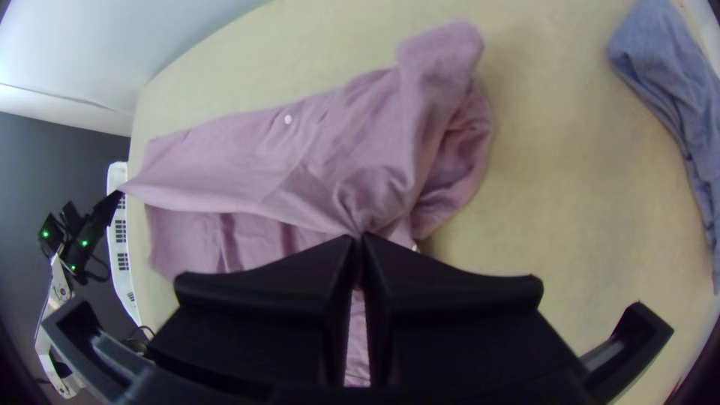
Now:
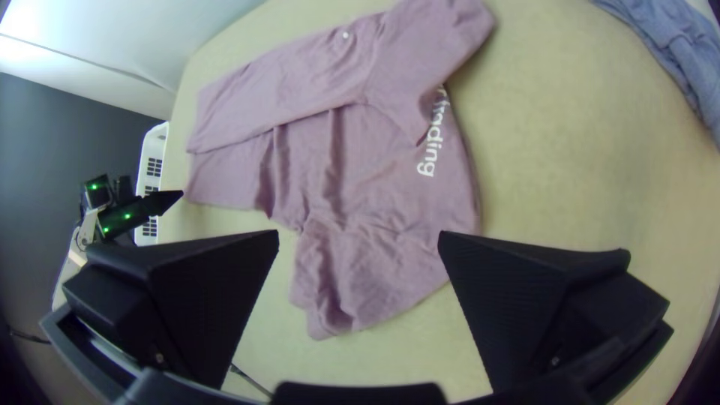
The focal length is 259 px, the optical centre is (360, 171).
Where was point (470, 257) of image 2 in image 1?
on the gripper
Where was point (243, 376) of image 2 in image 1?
out of view
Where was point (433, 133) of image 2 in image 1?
hidden
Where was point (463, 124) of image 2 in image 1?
hidden
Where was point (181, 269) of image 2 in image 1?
on the gripper
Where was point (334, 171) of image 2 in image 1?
hidden
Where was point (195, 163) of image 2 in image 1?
[153, 231]
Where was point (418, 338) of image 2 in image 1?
out of view
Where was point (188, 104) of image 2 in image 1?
[140, 153]
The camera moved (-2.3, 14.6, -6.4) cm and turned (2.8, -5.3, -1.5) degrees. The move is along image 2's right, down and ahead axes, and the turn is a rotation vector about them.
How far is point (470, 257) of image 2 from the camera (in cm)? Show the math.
Match in image 1: it moves with the camera, so can't triangulate
Estimated depth ≈ 7.9 cm
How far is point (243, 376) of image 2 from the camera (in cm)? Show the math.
Match in image 1: out of view, so can't triangulate
Estimated depth ≈ 32.9 cm
